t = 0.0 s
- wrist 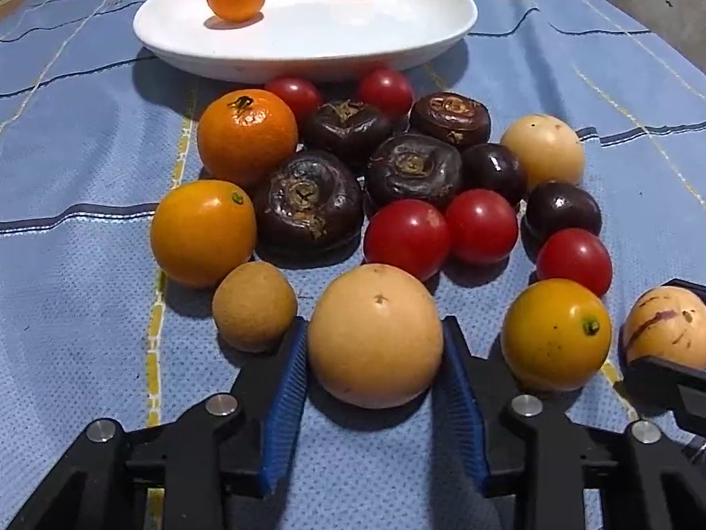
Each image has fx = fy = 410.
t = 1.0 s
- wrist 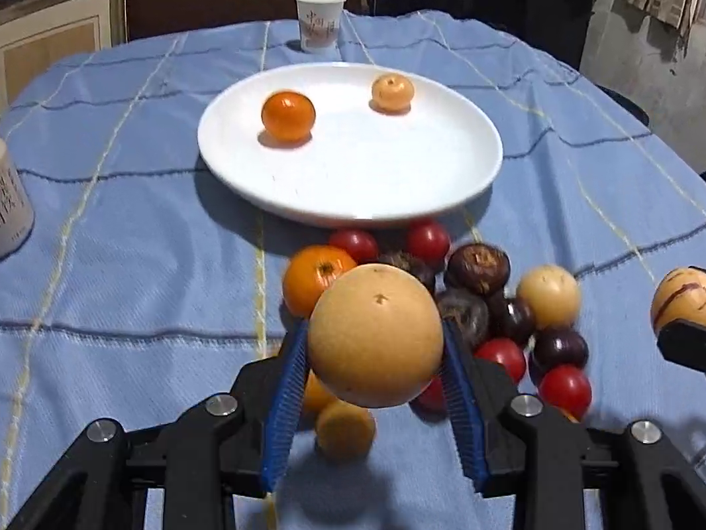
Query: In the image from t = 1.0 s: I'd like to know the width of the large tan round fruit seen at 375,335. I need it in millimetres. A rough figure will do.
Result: approximately 36 millimetres
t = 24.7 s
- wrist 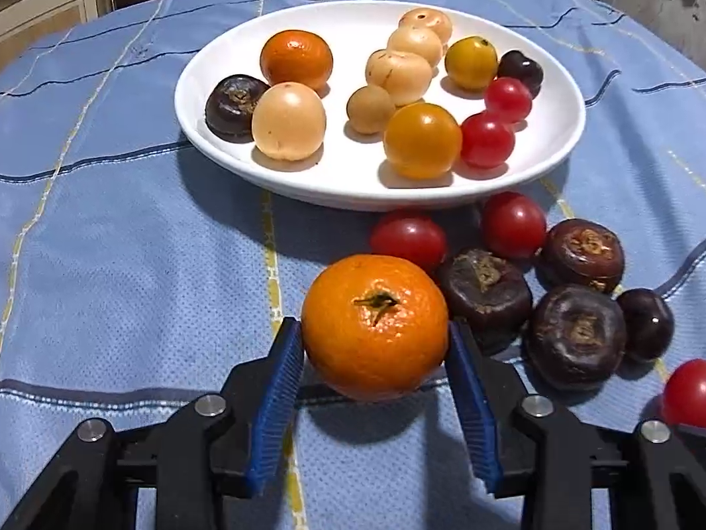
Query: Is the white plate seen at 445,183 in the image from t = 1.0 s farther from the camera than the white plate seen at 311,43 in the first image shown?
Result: yes
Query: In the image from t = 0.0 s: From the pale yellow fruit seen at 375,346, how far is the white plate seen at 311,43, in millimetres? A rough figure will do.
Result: approximately 229 millimetres
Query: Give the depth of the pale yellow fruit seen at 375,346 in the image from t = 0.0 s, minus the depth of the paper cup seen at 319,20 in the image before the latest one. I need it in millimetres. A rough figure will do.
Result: -420 millimetres
